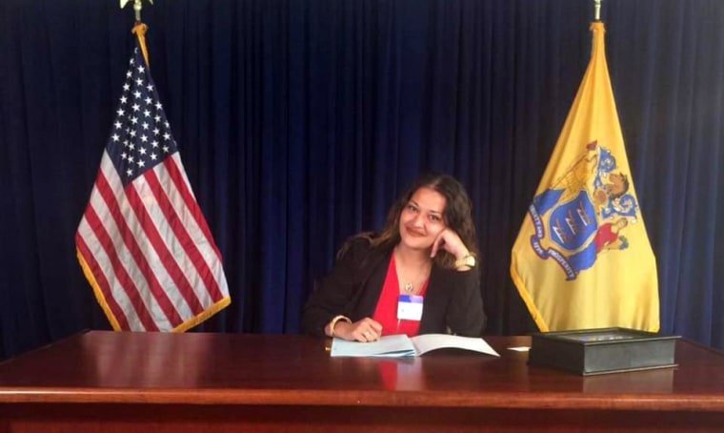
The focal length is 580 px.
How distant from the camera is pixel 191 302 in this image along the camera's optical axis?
2.71 m

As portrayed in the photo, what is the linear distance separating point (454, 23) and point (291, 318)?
5.63 ft

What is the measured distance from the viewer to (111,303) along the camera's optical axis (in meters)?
2.64

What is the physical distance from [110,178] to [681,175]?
2777 millimetres

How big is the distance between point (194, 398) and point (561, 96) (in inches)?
95.3

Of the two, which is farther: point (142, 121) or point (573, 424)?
point (142, 121)

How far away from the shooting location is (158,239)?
8.80ft

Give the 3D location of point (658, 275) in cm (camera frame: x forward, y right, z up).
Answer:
(290, 149, -29)

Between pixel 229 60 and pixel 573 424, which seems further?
pixel 229 60

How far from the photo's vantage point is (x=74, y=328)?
298cm

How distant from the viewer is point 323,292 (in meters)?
2.07

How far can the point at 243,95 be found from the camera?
2.93 meters

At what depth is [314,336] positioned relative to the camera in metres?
1.89

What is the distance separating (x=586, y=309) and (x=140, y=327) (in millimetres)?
2048

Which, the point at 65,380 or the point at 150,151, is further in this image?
the point at 150,151

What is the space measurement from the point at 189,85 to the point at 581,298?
217 centimetres

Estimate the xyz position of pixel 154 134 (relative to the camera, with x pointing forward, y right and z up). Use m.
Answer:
(2.76, -0.99, 0.39)

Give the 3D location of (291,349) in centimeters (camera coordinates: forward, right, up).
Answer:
(166, -20, -38)

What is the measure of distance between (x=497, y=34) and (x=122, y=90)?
75.9 inches

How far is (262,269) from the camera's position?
292 centimetres

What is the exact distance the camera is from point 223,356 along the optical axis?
1.55 metres
